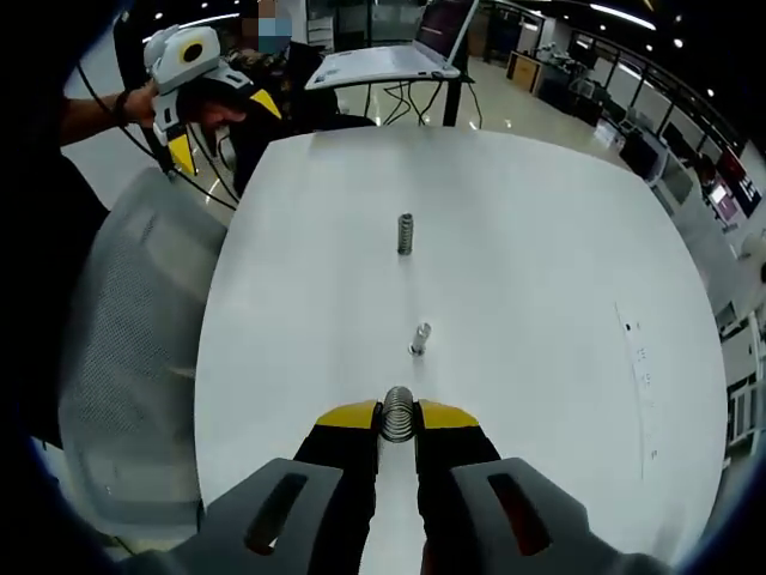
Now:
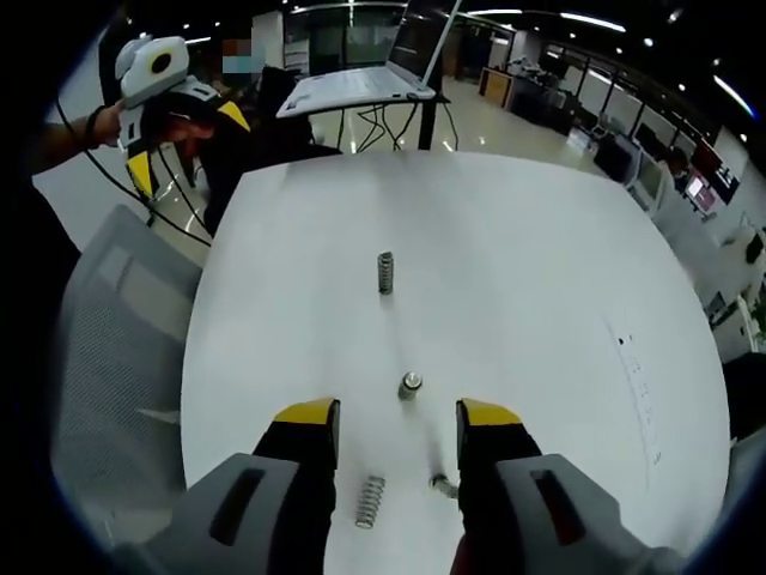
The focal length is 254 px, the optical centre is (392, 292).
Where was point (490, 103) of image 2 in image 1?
[517, 87]
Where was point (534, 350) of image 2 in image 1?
[542, 321]
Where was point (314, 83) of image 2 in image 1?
[340, 58]
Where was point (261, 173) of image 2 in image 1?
[287, 141]
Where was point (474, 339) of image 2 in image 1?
[485, 304]
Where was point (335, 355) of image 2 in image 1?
[353, 308]
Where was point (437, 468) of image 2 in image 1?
hidden
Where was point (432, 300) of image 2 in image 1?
[448, 264]
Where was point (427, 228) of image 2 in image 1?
[448, 198]
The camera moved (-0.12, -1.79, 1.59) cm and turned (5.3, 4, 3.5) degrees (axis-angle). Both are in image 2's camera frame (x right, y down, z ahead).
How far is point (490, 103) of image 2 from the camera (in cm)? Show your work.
Match in image 1: (517, 87)
Lens distortion: too large to triangulate
Depth by eye ≈ 359.6 cm
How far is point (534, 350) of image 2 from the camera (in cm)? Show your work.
Match in image 1: (542, 321)
Lens distortion: too large to triangulate
Depth by eye ≈ 25.1 cm
